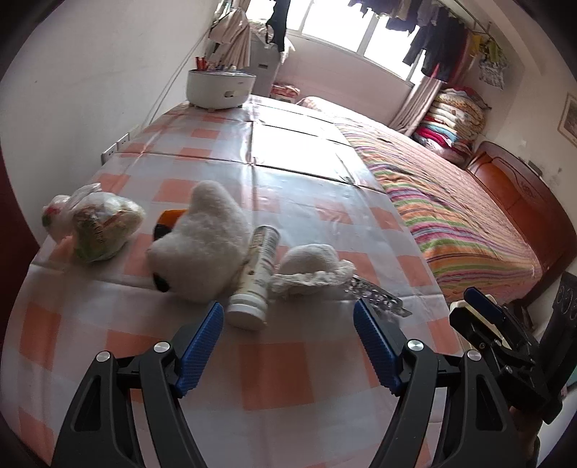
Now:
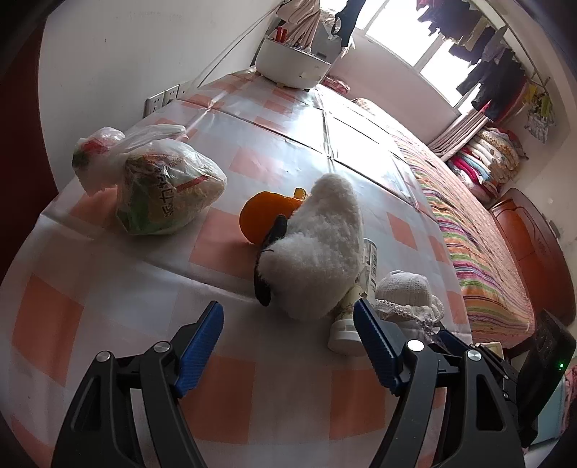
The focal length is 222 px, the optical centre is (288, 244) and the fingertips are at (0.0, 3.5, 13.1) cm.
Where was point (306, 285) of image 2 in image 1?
[175, 269]
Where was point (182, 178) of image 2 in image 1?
[105, 217]
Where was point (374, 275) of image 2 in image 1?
[270, 255]
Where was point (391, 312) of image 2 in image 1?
[283, 283]
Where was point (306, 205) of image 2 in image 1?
[187, 211]
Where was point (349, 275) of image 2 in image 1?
[217, 256]
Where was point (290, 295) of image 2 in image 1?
[170, 279]
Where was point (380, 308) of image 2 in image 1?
[274, 282]
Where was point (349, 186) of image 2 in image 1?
[215, 186]
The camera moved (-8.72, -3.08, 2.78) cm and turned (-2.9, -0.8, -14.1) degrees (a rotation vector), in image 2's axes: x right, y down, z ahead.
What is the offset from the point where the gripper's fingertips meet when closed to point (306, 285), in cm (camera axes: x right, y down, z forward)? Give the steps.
Same point in image 1: (175, 269)
Lens distortion: too large to triangulate
Depth ≈ 11.5 cm
Right of the camera = (x - centre x) × depth / focal length = (306 - 288) × 11.5 / 222 = 0.9 cm
Down from the camera = (y - centre y) × depth / focal length = (285 - 244) × 11.5 / 222 = 2.1 cm
From the fingertips = (right, down, depth) - fingertips = (0.9, 2.1, 11.5) - (0.0, 3.5, 13.1) = (0.9, -1.4, -1.6) cm
Between the fingers? maybe
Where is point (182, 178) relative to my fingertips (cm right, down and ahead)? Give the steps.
Same point in image 1: (105, 217)
Lens distortion: too large to triangulate
Depth ≈ 12.3 cm
Right of the camera ≈ -6.6 cm
Down from the camera ≈ -4.2 cm
From the fingertips = (right, down, depth) - fingertips = (-6.6, -4.2, 12.3) - (0.0, 3.5, 13.1) = (-6.6, -7.7, -0.8) cm
Between the fingers? no
